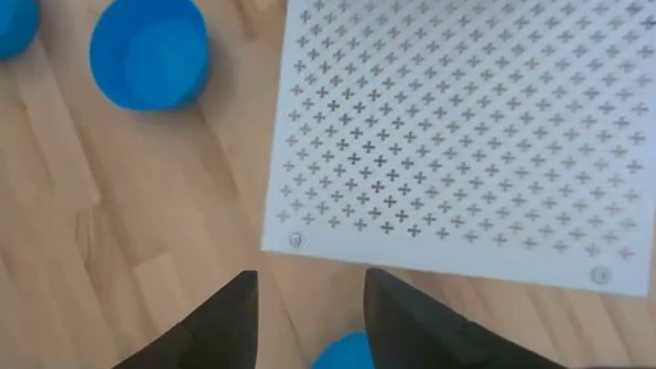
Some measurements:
Input: Up or down relative to the camera picture to get the arm pointing at the blue bowl at (148, 38)?
Output: Should be up.
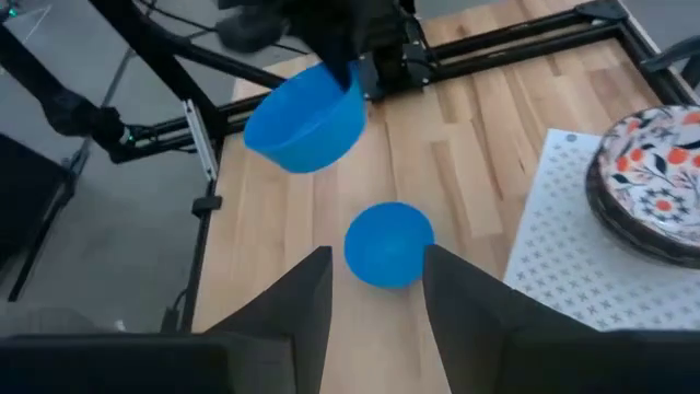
Input: Up or down relative to the camera picture to get the arm pointing at the blue mini bowl at (300, 105)?
Output: Should be up.
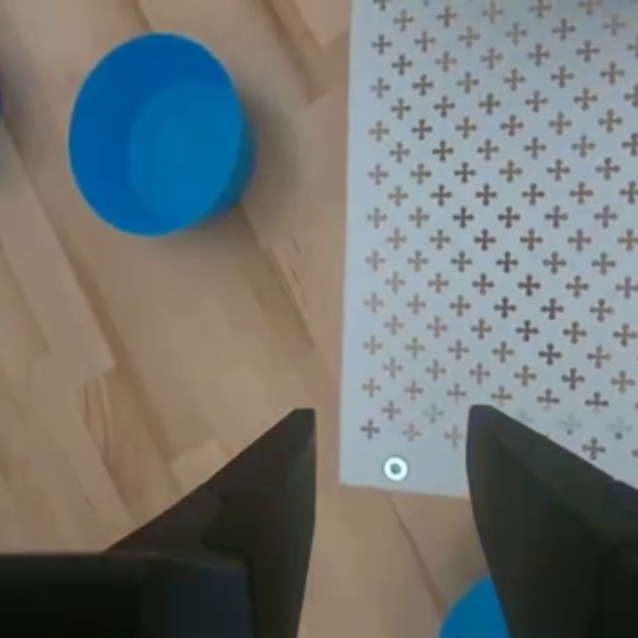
Input: Up or down relative to the camera picture to get the arm pointing at the blue bowl at (160, 133)?
Output: Should be up.
